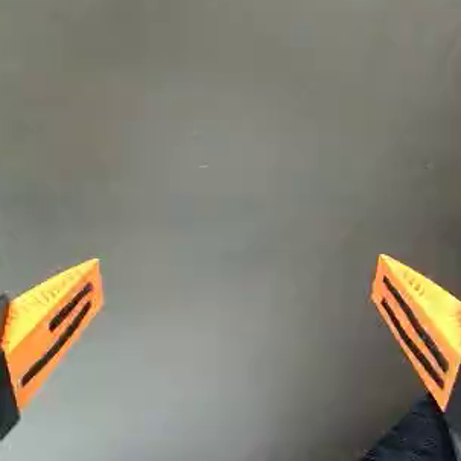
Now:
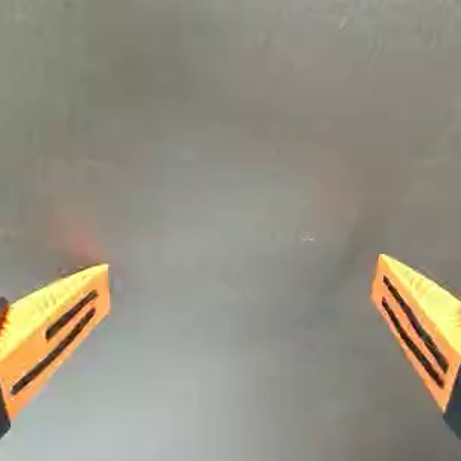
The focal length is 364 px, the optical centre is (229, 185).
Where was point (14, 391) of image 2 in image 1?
moved
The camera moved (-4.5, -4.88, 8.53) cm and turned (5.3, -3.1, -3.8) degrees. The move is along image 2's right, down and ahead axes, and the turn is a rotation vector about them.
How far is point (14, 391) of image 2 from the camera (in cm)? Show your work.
In image 1: it moved, so can't triangulate
Depth ≈ 12.0 cm
